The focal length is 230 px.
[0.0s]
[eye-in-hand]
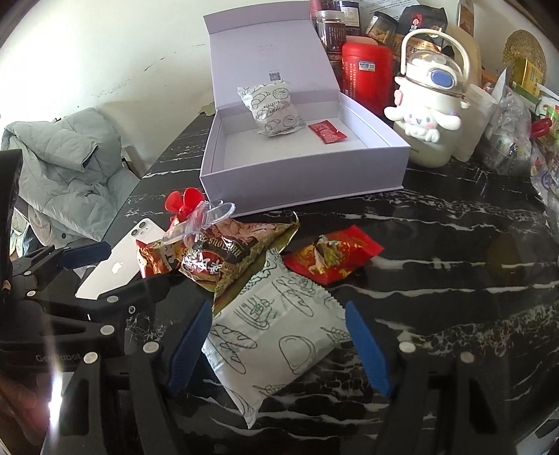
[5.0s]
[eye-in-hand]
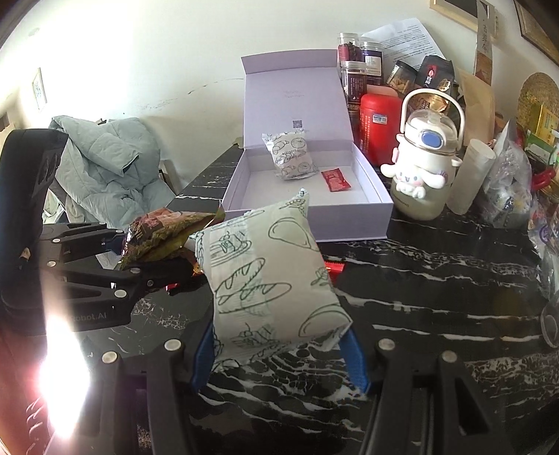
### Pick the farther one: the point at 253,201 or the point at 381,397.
The point at 253,201

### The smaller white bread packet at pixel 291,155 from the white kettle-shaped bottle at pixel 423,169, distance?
228 mm

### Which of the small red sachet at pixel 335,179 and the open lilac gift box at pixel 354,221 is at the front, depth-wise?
The open lilac gift box

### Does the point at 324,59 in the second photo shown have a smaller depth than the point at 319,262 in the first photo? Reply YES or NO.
NO

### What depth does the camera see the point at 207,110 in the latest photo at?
722 mm

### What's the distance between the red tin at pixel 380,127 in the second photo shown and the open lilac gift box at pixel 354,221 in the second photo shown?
254 mm

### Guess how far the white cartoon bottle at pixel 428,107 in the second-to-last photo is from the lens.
199 mm

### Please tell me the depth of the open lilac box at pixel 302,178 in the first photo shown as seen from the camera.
220 mm

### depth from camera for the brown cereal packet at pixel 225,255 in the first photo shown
152 mm

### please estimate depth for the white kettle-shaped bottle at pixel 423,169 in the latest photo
246 mm

